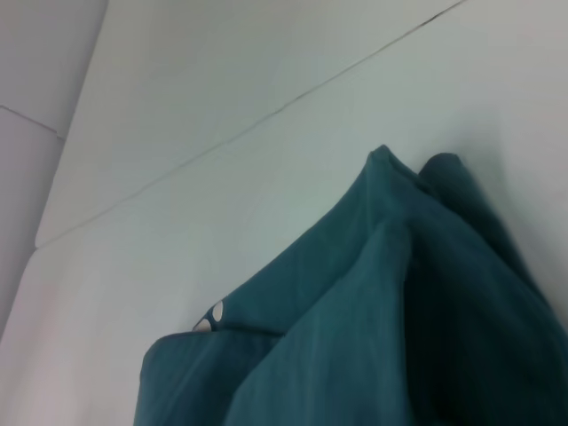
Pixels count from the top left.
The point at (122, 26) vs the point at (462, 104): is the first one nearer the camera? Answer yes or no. No.
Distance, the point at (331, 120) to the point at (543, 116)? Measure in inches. 6.2 inches.
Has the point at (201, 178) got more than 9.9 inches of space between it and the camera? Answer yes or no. Yes.
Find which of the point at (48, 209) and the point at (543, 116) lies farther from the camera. The point at (48, 209).
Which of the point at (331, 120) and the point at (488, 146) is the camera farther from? The point at (331, 120).
